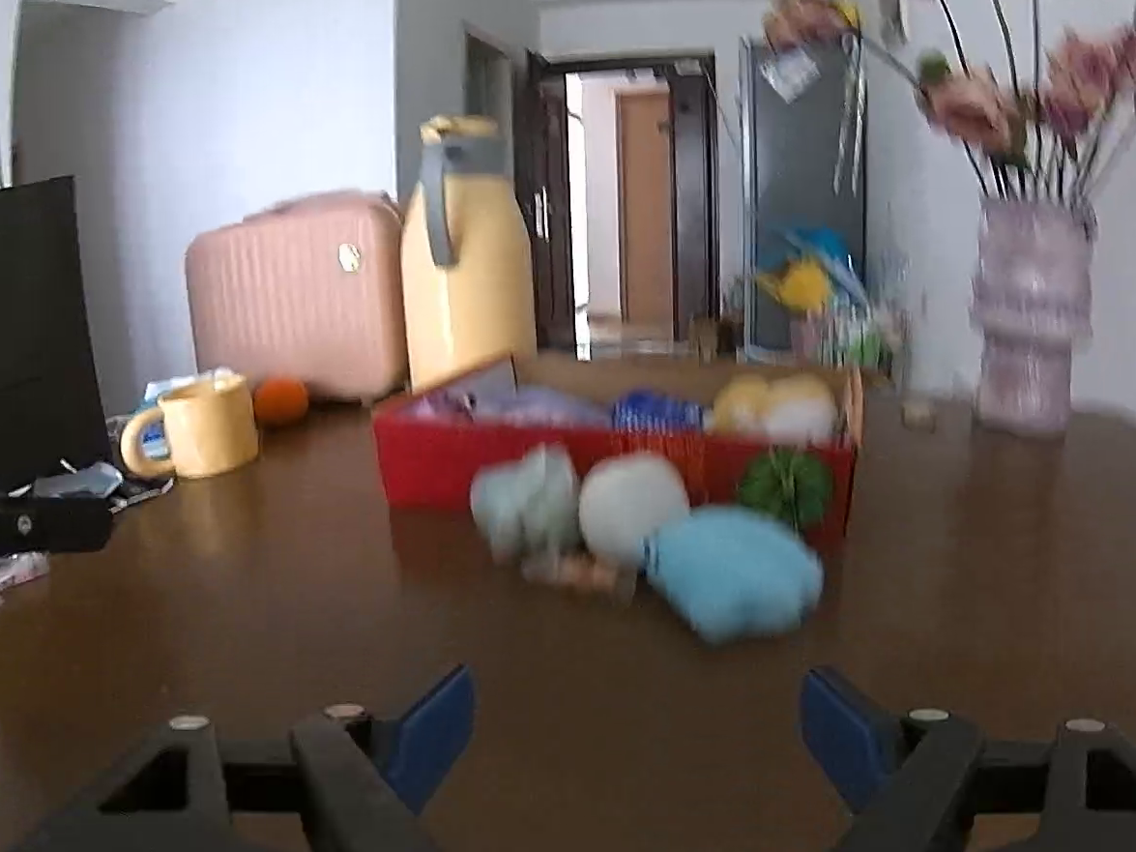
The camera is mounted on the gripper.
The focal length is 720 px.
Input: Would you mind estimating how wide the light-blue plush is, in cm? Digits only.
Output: 8.3
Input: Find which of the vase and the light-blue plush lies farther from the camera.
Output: vase
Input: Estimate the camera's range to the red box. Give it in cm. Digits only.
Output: 48.0
